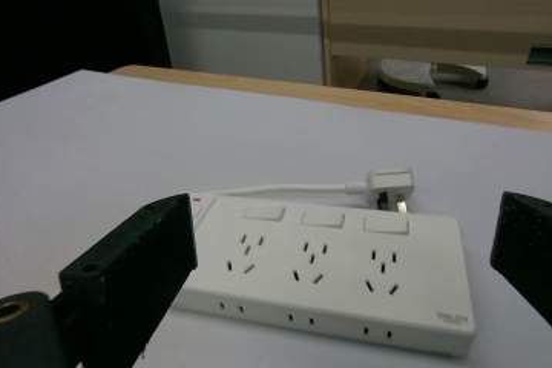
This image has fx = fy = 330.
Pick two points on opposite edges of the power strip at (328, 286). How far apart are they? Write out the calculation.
Physical size ≈ 8.7 cm
Endpoints: (321, 333), (342, 207)
Size in the image = √((342 − 321)² + (333 − 207)²) = 128 px
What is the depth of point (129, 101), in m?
0.493
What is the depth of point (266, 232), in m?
0.231
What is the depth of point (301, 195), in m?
0.295
